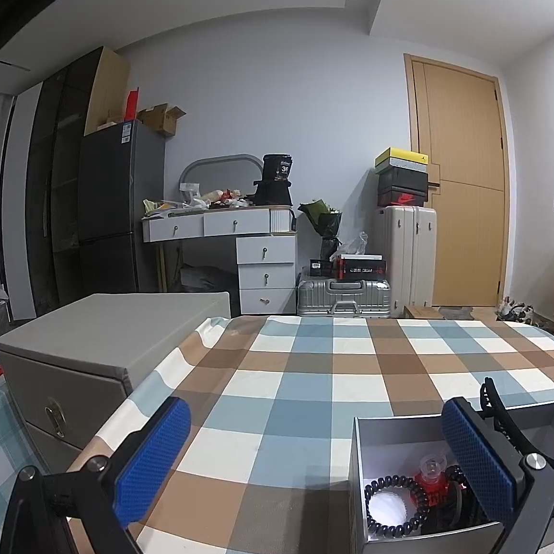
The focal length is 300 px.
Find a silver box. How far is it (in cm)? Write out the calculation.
Pixel: (321, 297)
Endpoints: (298, 296), (390, 298)
Apparent size = √((390 − 298)² + (298 − 296)²) = 92 px
Actual size ≈ 46.6 cm
Distance from the camera = focal length × actual size / apparent size = 300 × 46.6 / 92 = 152.0 cm
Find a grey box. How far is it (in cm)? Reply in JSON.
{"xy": [390, 446], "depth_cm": 19.2}
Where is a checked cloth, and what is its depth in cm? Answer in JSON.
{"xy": [247, 525], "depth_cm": 16.1}
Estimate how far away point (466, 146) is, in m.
1.84
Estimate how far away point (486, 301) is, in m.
2.24
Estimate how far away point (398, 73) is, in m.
1.65
